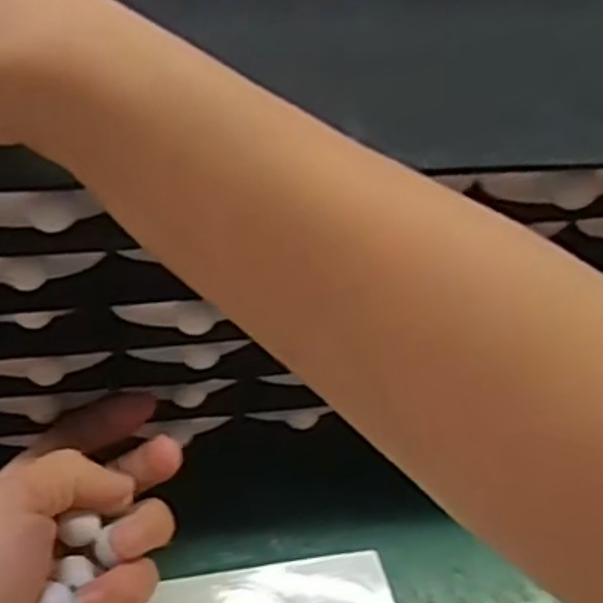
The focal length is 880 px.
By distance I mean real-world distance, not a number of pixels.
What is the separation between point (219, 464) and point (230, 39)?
21.3 cm

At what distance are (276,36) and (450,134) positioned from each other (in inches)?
2.94

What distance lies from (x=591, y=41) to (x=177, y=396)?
20.7cm

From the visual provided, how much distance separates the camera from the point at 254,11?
34.1 cm

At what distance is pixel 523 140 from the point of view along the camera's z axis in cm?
30.3

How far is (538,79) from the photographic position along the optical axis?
32.6 centimetres

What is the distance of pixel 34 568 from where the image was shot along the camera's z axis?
27.5 centimetres

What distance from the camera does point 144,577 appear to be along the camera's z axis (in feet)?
0.978

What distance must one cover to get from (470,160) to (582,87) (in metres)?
0.061

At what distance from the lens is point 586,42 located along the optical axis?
362 millimetres

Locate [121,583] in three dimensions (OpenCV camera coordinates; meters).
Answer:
(-0.062, 0.097, 0.287)

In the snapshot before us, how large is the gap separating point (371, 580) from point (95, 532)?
0.127 m

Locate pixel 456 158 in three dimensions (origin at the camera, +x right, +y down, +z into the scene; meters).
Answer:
(0.048, -0.044, 0.299)

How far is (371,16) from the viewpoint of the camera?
13.54 inches

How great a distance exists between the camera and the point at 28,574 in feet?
0.892

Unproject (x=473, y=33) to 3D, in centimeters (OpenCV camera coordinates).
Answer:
(5.9, -9.3, 34.5)

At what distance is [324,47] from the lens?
12.84 inches
